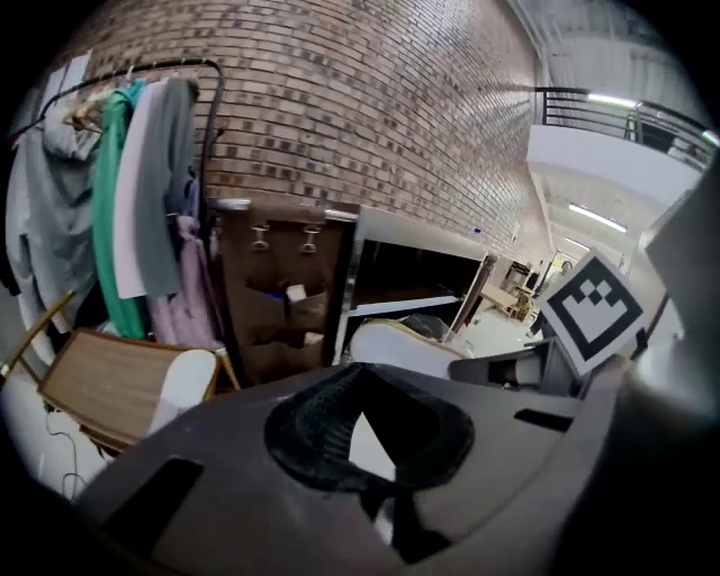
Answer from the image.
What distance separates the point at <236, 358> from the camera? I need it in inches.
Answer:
17.0 inches
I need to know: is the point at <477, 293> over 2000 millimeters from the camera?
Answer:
No
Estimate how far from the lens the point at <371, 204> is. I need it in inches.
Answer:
35.6 inches
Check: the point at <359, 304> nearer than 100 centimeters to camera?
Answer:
Yes
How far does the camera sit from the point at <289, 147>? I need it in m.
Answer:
0.593 meters
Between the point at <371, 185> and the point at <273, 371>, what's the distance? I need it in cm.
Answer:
97.1 centimeters
